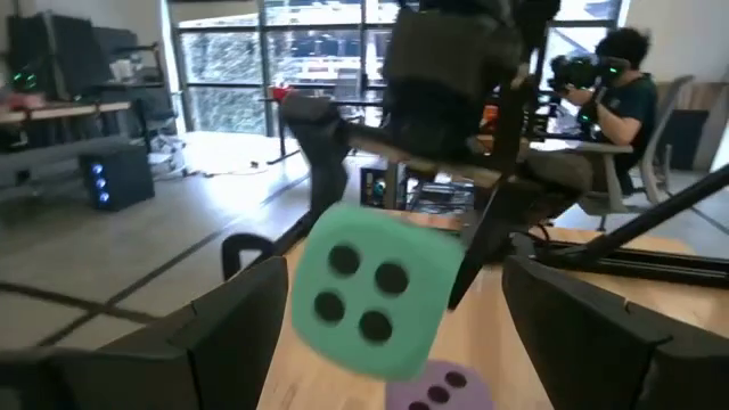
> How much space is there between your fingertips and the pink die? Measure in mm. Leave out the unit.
212
